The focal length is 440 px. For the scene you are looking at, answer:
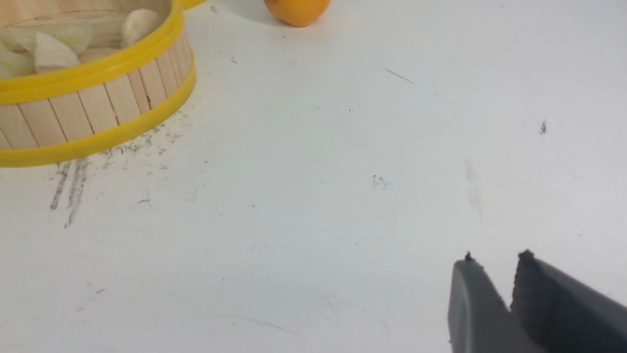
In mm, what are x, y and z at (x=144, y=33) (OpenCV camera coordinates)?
(-159, -136, 399)

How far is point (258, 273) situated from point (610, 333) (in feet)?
0.67

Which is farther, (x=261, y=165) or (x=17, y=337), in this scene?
(x=261, y=165)

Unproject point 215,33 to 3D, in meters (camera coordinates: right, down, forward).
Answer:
(-0.119, -0.169, 0.498)

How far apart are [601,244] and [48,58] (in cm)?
42.2

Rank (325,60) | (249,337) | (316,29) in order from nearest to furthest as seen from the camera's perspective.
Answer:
1. (249,337)
2. (325,60)
3. (316,29)

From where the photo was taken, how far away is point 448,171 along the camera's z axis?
0.32 metres

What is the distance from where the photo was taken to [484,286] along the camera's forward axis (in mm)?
96

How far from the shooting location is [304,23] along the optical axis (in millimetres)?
502

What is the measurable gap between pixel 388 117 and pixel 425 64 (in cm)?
10.2

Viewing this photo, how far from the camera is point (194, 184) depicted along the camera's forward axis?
1.040 ft

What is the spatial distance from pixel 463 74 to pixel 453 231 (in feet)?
0.67

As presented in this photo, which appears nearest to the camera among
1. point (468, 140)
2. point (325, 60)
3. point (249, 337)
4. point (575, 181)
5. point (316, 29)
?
point (249, 337)

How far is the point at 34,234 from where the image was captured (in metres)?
0.28

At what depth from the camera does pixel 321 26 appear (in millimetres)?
509

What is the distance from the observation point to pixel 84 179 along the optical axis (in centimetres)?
32.1

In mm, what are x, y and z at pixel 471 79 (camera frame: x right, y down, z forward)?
(140, -99, 419)

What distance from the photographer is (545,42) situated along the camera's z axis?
473 mm

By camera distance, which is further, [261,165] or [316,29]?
[316,29]

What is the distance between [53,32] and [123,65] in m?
0.12

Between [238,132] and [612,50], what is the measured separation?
391 mm

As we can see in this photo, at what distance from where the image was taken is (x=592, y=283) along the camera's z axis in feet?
0.83

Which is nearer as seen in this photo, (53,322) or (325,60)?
(53,322)
